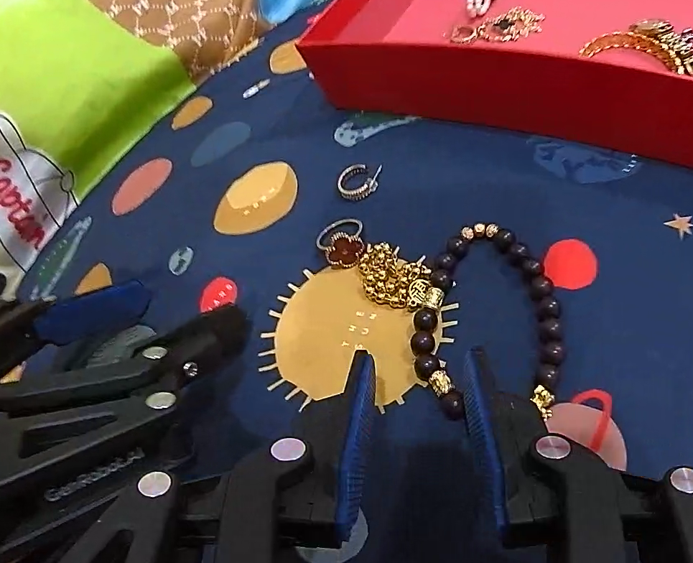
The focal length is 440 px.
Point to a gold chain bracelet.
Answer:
(653, 44)

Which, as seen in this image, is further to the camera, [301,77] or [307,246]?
[301,77]

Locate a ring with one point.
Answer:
[338, 240]

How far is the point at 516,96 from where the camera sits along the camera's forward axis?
161 millimetres

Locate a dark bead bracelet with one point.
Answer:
(487, 302)

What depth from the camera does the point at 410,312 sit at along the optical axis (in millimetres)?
153

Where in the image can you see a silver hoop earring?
[357, 184]

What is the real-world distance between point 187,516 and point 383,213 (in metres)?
0.140

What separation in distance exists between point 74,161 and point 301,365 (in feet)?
0.901

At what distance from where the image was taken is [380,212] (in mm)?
182

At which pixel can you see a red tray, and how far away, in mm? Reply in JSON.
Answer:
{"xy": [559, 106], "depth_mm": 152}

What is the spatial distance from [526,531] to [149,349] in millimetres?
109

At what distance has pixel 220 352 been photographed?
14.7 centimetres

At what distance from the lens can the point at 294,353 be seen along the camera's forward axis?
0.523ft

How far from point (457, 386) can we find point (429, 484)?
0.105ft

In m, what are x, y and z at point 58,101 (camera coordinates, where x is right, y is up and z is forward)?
(-0.229, 0.130, 0.270)

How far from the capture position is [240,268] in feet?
0.630

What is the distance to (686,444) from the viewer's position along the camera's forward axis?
0.094 meters

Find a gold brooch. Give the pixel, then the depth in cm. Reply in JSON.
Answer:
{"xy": [503, 26], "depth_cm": 21.7}

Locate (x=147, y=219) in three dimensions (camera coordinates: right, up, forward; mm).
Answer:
(-118, 34, 242)

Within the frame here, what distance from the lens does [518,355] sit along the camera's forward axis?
13.0 centimetres

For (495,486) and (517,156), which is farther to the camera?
(517,156)

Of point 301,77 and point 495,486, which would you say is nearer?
point 495,486
